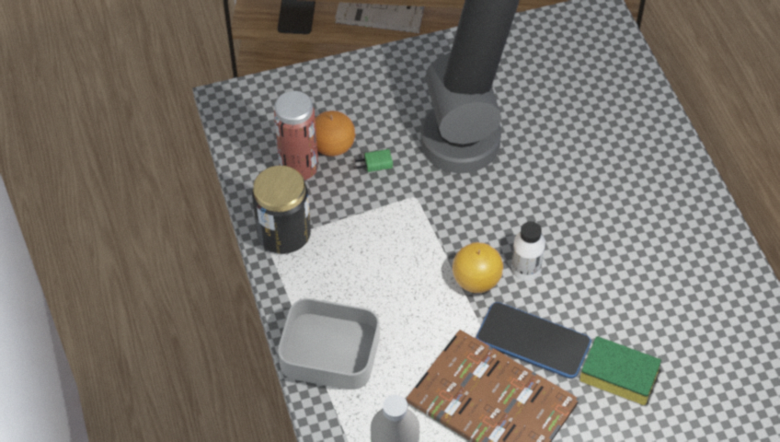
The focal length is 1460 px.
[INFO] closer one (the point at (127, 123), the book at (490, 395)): book at (490, 395)
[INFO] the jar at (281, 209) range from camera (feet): 6.8
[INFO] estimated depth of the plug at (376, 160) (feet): 7.4
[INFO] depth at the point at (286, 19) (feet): 10.5
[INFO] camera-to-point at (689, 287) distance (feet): 7.0
